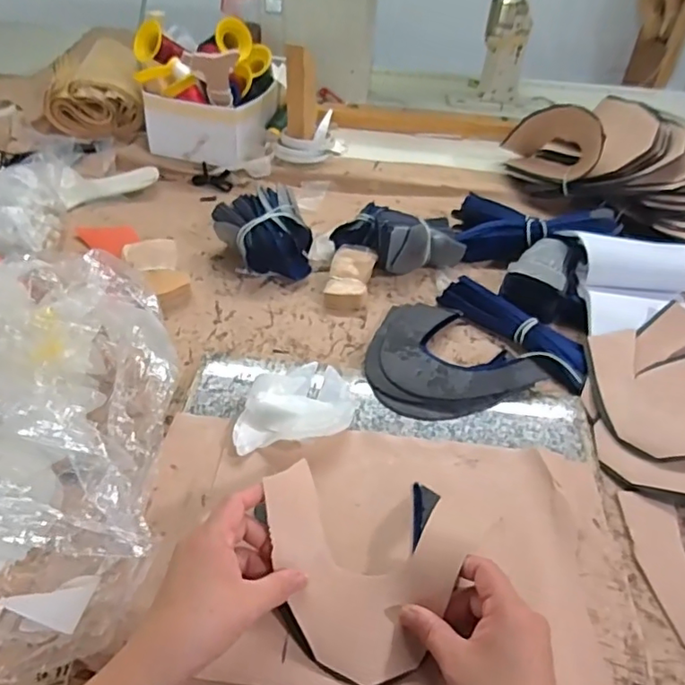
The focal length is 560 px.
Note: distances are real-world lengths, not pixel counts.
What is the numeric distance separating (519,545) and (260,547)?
20.9 cm

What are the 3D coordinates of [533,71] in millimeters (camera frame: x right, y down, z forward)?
(801, -1135, 2334)

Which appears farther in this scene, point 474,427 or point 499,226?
point 499,226

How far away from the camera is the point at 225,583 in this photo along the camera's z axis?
1.177 ft

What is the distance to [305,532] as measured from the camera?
0.423 metres

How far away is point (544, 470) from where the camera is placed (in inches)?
19.76

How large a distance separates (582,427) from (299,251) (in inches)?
15.34

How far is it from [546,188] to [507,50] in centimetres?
32.8

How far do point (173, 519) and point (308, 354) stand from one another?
9.47 inches

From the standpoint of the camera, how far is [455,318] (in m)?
0.675

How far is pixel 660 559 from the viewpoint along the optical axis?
0.474m

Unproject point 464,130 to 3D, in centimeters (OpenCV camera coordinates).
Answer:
(22.1, -38.3, 100.8)

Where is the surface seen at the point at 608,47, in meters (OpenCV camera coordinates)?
(1.036, -1.151, 2.175)

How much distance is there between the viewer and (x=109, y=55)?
0.974 metres

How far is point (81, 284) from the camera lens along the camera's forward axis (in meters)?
0.572

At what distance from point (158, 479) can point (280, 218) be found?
36.2cm

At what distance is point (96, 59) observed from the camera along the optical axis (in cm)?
94.9

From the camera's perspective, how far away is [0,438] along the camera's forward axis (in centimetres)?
50.0

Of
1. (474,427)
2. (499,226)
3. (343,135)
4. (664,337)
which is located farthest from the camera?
(343,135)

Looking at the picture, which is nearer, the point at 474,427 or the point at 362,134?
the point at 474,427

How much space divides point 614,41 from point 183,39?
5.992ft

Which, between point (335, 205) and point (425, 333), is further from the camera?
point (335, 205)

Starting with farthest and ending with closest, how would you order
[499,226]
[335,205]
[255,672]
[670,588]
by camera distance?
1. [335,205]
2. [499,226]
3. [670,588]
4. [255,672]
